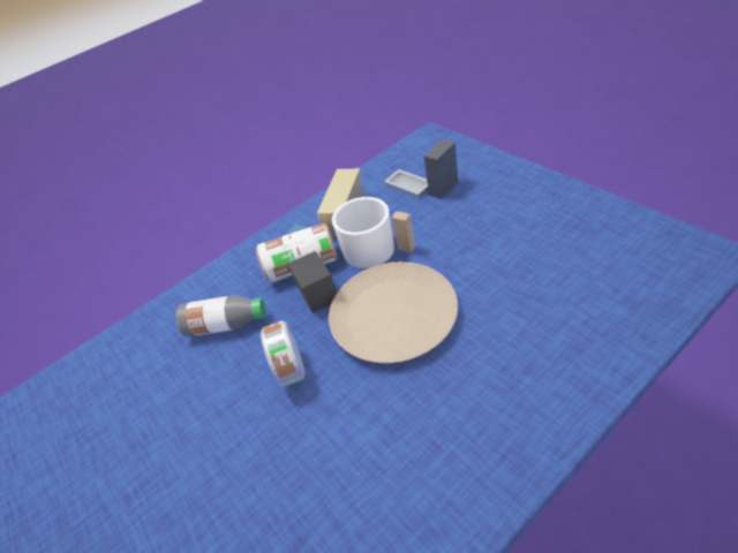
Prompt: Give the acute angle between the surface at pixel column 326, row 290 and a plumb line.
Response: approximately 0°

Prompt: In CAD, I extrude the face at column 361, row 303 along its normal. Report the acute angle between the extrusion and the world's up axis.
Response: approximately 1°

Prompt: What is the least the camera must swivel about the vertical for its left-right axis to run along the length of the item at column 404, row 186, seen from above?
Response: approximately 42°

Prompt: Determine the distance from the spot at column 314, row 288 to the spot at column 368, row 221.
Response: approximately 18 cm

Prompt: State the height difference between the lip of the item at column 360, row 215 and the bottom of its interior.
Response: approximately 8 cm

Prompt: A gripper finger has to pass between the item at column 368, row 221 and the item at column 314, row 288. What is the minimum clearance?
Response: approximately 4 cm

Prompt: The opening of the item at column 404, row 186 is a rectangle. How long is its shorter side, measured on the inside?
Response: approximately 3 cm

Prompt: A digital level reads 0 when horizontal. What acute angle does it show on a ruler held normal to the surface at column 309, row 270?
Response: approximately 90°

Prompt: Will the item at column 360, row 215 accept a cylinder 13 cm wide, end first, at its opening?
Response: no

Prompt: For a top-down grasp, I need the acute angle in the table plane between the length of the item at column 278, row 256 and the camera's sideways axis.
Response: approximately 17°

